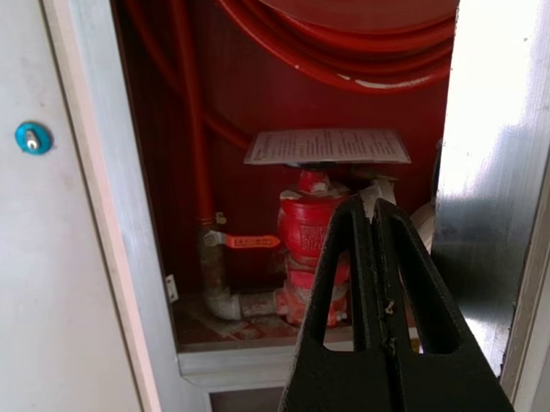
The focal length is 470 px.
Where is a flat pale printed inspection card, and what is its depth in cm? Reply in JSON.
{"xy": [328, 145], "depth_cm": 60.3}
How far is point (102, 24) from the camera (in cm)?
44.3
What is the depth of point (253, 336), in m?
0.703
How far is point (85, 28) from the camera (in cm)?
44.1
